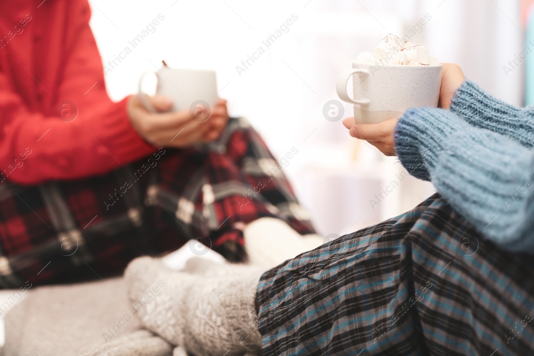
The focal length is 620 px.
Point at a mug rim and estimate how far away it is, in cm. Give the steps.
Position in the image: (399, 65)
Opposite edges: (352, 62), (443, 65)
Span in pixels = sqrt((443 - 352)**2 + (65 - 62)**2) = 91 px
Actual span ~ 10.2 cm
Depth = focal length * actual span / span in pixels = 620 * 10.2 / 91 = 69.5 cm
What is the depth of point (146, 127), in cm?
107.5
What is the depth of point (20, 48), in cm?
117.2
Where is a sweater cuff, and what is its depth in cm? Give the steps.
Position in the image: (422, 138)
Opposite edges: (408, 171), (437, 109)
Span in pixels = sqrt((437 - 408)**2 + (171 - 109)**2) = 68 px
Actual span ~ 7.4 cm
Depth = focal length * actual span / span in pixels = 620 * 7.4 / 68 = 67.5 cm
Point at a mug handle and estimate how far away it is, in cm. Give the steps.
Position in the image: (145, 95)
Opposite edges: (141, 74), (151, 112)
Span in pixels = sqrt((151 - 141)**2 + (112 - 74)**2) = 39 px
Actual span ~ 6.6 cm
Depth = focal length * actual span / span in pixels = 620 * 6.6 / 39 = 104.9 cm
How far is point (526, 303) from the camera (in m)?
0.564
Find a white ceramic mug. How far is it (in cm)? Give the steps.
Position in the image: (389, 89)
Opposite edges: (338, 95), (440, 84)
Span in pixels = sqrt((440 - 338)**2 + (95 - 84)**2) = 103 px
Actual span ~ 11.9 cm
Depth = focal length * actual span / span in pixels = 620 * 11.9 / 103 = 71.6 cm
